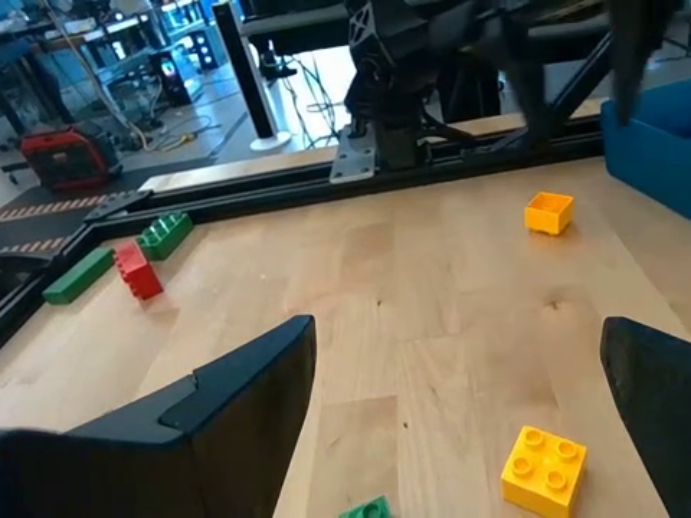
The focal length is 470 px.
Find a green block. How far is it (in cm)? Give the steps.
Location: (91, 266)
Edge pixels: (49, 303), (112, 251)
Size in pixels = sqrt((112 - 49)^2 + (303 - 251)^2) = 82 px
Physical size ≈ 7.7 cm
Depth = focal length * physical size / size in pixels = 470 * 7.7 / 82 = 44.1 cm
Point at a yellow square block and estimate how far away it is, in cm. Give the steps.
Location: (543, 469)
Edge pixels: (508, 460), (576, 485)
Size in pixels = sqrt((576 - 508)^2 + (485 - 460)^2) = 72 px
Physical size ≈ 3.1 cm
Depth = focal length * physical size / size in pixels = 470 * 3.1 / 72 = 20.2 cm
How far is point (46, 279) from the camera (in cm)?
45.6
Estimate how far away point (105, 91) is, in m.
3.665
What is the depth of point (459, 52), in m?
0.335
